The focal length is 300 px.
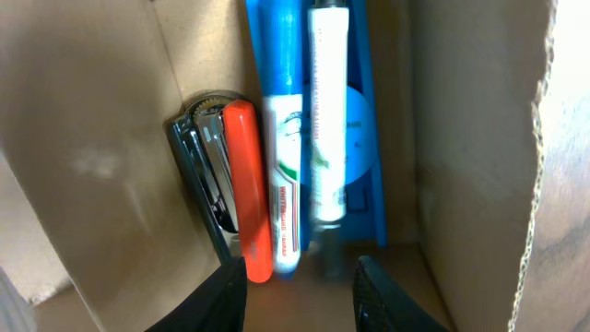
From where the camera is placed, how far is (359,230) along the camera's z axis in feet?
0.584

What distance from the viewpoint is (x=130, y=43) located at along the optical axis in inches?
5.44

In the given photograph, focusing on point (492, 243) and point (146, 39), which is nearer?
point (492, 243)

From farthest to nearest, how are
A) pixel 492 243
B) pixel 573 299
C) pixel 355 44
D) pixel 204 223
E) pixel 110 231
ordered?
1. pixel 573 299
2. pixel 204 223
3. pixel 355 44
4. pixel 110 231
5. pixel 492 243

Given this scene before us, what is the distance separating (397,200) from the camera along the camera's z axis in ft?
0.594

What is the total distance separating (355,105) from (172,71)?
10.6 centimetres

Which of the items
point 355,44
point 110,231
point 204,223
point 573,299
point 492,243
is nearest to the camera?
point 492,243

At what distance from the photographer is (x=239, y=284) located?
8.4 cm

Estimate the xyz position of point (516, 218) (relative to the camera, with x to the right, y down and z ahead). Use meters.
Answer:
(0.058, 0.013, 0.078)

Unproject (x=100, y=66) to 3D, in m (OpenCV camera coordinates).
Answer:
(-0.079, -0.040, 0.119)

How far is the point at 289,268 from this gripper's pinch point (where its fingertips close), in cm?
7.6

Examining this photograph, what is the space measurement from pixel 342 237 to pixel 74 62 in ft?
0.499

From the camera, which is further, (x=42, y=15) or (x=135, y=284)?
(x=135, y=284)

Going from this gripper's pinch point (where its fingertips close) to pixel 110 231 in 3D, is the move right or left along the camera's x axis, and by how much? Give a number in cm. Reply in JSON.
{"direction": "left", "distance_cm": 7.2}

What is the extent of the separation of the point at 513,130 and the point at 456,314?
9.3 cm

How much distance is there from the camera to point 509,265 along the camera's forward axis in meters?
0.084

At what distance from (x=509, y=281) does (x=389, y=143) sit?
0.318 feet

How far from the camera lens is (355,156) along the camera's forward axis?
0.148 m

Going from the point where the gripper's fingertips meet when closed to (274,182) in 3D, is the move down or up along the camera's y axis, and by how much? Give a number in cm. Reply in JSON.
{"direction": "up", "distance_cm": 2.6}

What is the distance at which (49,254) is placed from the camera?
0.206m

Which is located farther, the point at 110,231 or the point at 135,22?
the point at 135,22

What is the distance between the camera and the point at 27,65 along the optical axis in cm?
9.2

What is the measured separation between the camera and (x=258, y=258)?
16.9 cm

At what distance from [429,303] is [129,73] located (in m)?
0.179

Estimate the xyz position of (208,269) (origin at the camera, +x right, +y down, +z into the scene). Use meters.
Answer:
(-0.055, 0.065, 0.187)

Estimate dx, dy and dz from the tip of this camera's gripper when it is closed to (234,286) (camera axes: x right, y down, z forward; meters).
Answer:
(-0.015, -0.002, -0.017)

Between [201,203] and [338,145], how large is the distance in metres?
0.085
